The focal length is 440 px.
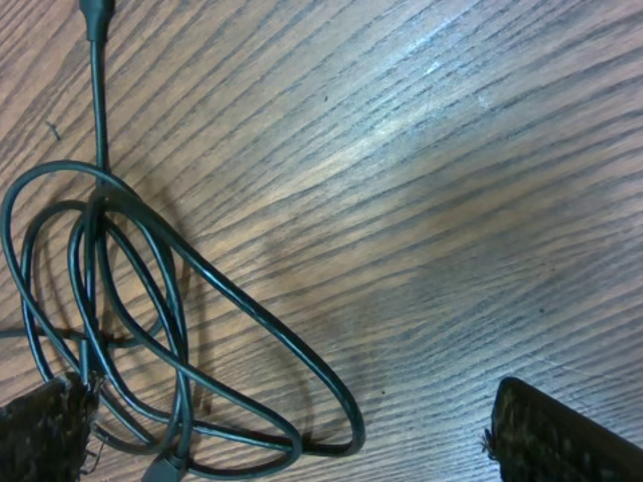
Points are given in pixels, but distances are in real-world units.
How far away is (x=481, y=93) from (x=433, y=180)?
0.107 feet

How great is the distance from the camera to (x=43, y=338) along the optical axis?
0.223 meters

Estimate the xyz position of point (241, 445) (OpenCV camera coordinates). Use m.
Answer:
(-0.037, 0.095, 0.200)

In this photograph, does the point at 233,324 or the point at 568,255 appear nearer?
the point at 568,255

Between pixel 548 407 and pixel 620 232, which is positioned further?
pixel 620 232

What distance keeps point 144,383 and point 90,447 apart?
0.190ft

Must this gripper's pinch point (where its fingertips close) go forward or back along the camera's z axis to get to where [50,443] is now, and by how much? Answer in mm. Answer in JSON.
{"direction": "back", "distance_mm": 22}

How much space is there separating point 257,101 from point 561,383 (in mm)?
154

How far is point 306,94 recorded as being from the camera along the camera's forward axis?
16.5 cm

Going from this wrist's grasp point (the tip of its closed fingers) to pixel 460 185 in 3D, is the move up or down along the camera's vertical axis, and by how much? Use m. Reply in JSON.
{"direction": "up", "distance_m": 0.054}

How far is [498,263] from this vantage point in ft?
0.515

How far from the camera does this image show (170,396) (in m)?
0.206

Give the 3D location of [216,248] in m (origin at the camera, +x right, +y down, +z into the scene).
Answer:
(-0.046, 0.003, 0.186)

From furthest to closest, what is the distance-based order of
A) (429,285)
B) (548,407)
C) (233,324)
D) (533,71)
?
(233,324), (429,285), (533,71), (548,407)

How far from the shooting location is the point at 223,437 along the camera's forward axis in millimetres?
197

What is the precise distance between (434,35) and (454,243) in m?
0.072

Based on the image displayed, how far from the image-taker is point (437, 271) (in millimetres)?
163

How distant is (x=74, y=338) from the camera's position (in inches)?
8.46

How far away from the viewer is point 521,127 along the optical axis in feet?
0.485

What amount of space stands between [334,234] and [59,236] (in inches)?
5.50

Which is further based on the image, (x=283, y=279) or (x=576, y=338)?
(x=283, y=279)

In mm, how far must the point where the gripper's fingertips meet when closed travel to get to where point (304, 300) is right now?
85

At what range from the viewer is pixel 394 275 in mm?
168

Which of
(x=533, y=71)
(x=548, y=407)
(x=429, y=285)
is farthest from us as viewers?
(x=429, y=285)

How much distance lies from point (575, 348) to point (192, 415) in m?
0.152

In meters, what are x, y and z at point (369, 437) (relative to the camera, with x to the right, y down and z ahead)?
(0.020, 0.082, 0.182)

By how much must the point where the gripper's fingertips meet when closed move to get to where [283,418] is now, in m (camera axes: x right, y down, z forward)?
(-0.011, 0.042, 0.091)
